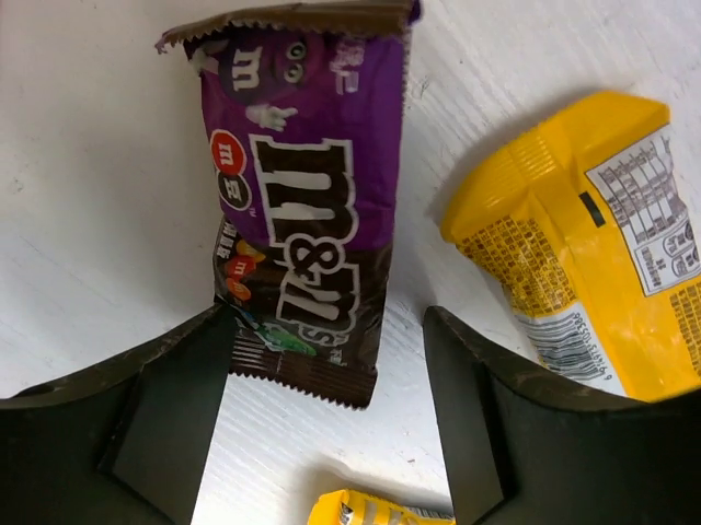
Would the yellow packet at x=592, y=241 be more than 5 centimetres from the camera in this shot? Yes or no?
yes
Depth-wise, which is further back, the surface at x=172, y=305 or the surface at x=483, y=30?
the surface at x=172, y=305
Quick one: depth of the surface at x=305, y=42? A rough figure will do.
8 centimetres
If you stretched a string from the yellow packet at x=592, y=241 straight to the surface at x=172, y=305, how long would it be? A rough figure will do.
13 centimetres
Can you tell me which is farther away, the surface at x=483, y=441 or the surface at x=61, y=120?
the surface at x=61, y=120
What distance separates the surface at x=67, y=95 from the camera? A rough figure will do.
12 centimetres
So how far is the surface at x=67, y=95 from the surface at x=483, y=30? A rough figure will do.
12 centimetres
Depth reading at the surface at x=172, y=200? A rough figure will do.
13 centimetres
